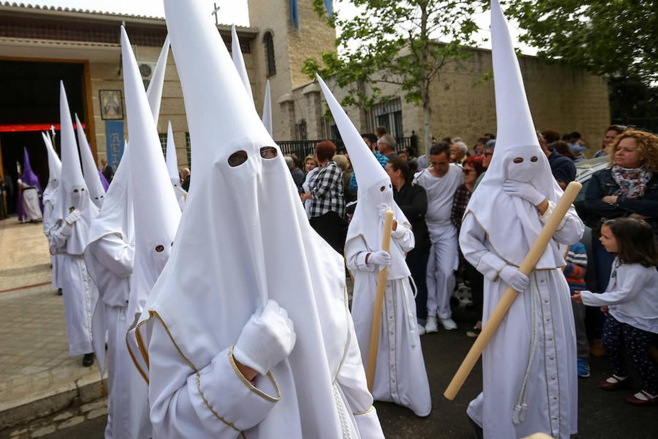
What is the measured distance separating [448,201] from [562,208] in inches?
114

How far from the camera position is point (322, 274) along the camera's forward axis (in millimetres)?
1711

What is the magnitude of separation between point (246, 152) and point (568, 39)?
16547 millimetres

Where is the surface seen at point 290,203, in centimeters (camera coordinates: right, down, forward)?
(-13, -6, 156)

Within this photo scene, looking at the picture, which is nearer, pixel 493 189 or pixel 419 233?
pixel 493 189

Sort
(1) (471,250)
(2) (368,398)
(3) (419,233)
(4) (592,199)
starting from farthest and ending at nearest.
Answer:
1. (3) (419,233)
2. (4) (592,199)
3. (1) (471,250)
4. (2) (368,398)

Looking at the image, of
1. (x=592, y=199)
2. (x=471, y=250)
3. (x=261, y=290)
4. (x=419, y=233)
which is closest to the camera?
(x=261, y=290)

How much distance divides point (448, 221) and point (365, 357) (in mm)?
2367

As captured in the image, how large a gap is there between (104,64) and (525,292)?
1967cm

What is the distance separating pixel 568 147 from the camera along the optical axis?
5.65m

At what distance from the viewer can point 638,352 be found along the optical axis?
346 centimetres

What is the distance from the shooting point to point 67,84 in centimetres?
2091

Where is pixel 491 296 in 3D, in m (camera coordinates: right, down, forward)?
(1.11, 0.53, 3.13)

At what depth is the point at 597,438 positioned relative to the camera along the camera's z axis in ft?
10.3

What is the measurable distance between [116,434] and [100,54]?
17.4 m

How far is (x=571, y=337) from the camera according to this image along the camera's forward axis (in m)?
3.03

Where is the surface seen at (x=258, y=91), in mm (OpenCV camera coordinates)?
(-3493, -6302, 22500)

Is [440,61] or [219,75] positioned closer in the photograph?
[219,75]

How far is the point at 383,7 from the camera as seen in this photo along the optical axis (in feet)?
36.8

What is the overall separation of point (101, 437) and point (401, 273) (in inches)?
111

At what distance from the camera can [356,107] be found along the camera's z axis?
1636 centimetres

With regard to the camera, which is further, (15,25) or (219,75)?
(15,25)

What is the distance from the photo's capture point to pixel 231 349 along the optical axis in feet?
4.67
